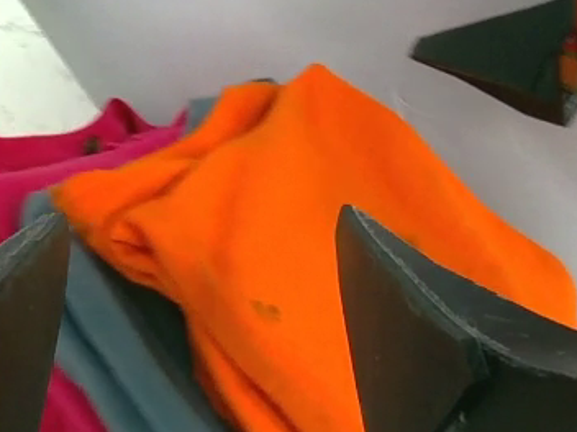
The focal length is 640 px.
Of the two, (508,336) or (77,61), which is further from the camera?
(77,61)

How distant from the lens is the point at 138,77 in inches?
18.46

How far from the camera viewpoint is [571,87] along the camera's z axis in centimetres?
29.6

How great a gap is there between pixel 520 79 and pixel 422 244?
0.301 ft

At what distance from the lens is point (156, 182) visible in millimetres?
222

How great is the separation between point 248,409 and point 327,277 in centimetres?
6.2

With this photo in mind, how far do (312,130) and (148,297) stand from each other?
0.457ft

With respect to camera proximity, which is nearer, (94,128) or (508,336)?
(508,336)

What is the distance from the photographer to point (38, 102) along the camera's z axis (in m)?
0.366

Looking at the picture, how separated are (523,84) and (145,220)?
20.7 centimetres

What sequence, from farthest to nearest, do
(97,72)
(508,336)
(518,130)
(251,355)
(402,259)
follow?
1. (97,72)
2. (518,130)
3. (251,355)
4. (402,259)
5. (508,336)

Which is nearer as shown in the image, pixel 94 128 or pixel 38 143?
pixel 38 143

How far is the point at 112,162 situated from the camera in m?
0.277

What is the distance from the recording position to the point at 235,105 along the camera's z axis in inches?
12.68

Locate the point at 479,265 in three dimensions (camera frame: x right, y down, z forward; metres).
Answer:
(0.087, 0.022, 0.311)

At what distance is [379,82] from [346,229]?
274 millimetres

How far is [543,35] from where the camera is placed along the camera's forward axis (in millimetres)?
319

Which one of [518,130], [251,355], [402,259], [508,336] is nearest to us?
[508,336]

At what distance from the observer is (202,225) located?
0.202 metres

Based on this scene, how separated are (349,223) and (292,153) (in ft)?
0.423

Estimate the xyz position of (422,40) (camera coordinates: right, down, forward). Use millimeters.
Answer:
(72, -96, 351)

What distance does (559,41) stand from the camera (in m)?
0.313

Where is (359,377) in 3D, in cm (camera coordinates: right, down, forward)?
(1.4, 3.3, 13.8)
